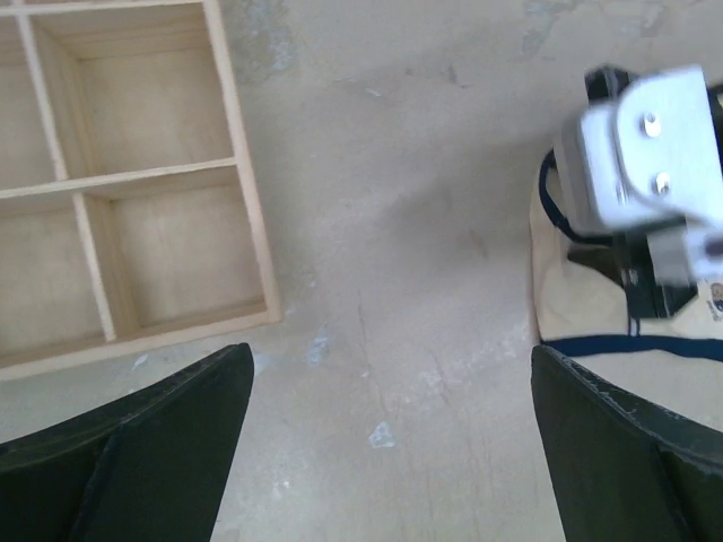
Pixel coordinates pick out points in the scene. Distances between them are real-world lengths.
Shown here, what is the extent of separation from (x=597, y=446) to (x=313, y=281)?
224mm

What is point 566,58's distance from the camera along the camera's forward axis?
0.32 metres

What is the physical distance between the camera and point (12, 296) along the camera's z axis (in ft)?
0.90

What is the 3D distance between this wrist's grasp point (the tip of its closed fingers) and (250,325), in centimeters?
11.2

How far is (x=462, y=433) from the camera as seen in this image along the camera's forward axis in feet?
1.04

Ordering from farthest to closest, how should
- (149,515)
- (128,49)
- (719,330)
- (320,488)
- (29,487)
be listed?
(719,330) → (320,488) → (128,49) → (149,515) → (29,487)

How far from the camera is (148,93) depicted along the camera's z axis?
281 mm

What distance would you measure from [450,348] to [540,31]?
0.726 ft

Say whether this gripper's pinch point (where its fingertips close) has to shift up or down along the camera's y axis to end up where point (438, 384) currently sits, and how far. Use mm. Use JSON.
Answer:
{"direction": "down", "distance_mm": 49}

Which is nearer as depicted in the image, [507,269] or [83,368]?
[83,368]

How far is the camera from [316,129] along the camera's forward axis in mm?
297

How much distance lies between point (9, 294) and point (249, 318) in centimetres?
13.4

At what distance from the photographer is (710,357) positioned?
1.129 ft

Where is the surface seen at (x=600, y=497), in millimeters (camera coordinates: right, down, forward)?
(46, 43, 88)

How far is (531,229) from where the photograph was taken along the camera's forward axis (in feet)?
1.05

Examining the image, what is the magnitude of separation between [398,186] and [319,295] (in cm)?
8.3

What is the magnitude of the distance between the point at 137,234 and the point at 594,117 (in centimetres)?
24.0

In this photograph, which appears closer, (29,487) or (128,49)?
(29,487)

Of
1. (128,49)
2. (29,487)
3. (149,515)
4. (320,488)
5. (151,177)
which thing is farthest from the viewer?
(320,488)

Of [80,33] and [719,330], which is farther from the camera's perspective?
[719,330]

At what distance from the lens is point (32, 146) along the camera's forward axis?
0.902ft

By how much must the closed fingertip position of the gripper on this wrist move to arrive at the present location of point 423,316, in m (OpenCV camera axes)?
(0.031, 0.004, 0.162)

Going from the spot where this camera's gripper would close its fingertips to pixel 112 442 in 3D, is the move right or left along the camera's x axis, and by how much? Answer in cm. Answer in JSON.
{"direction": "left", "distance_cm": 4.9}

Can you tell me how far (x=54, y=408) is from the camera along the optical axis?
281 millimetres

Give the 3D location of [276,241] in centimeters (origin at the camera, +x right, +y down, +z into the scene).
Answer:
(-4.9, -1.8, 29.6)

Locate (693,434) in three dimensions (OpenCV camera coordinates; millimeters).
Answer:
(55, 27, 75)

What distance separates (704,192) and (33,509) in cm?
17.8
